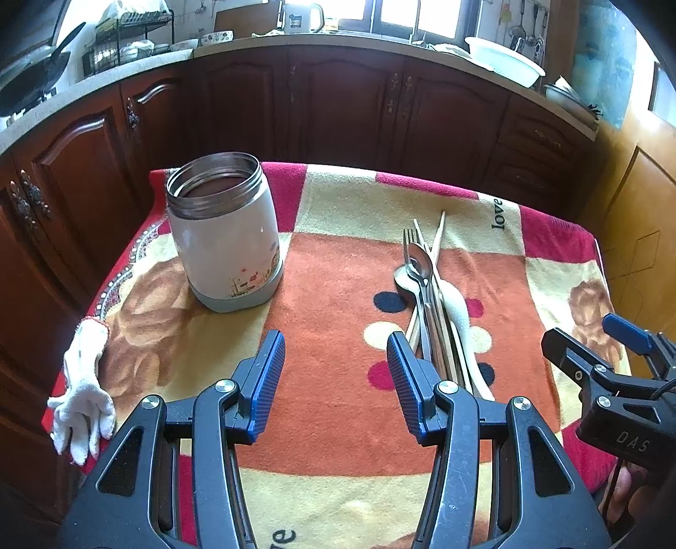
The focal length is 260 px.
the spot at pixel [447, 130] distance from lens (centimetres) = 79.2
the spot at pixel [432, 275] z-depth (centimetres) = 26.0
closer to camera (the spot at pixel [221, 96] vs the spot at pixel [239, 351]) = spot at pixel [239, 351]
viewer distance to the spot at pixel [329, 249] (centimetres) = 30.8
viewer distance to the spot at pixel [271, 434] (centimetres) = 17.3
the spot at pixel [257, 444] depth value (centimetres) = 16.6
